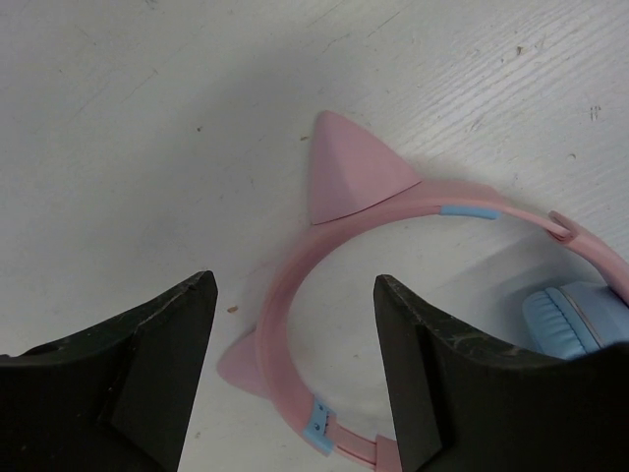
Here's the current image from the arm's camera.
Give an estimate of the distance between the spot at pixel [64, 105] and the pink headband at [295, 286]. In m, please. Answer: 0.137 meters
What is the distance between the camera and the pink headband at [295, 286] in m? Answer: 0.201 meters
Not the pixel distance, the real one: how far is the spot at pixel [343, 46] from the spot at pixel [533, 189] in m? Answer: 0.111 meters
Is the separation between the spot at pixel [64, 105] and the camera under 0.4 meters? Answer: Yes
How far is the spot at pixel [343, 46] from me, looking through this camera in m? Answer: 0.158 meters
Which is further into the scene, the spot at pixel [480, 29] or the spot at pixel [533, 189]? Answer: The spot at pixel [533, 189]
